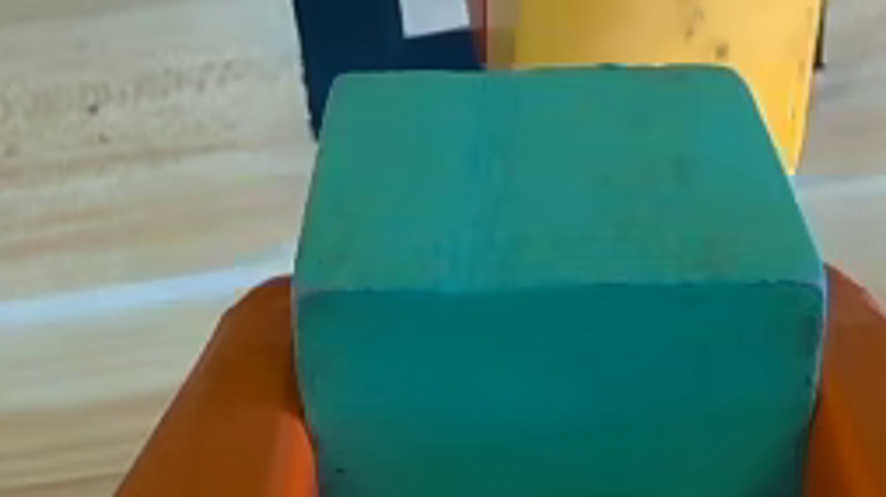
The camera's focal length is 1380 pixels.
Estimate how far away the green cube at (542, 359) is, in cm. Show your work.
Actual size ≈ 4.2 cm
Edges: (297, 367), (819, 352)
Apparent size = sqrt((819 - 297)^2 + (367 - 352)^2) = 522 px
Depth = focal length * actual size / apparent size = 1380 * 4.2 / 522 = 11.1 cm
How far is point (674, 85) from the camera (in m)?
0.13
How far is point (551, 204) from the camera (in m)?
0.12
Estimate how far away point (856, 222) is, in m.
0.30
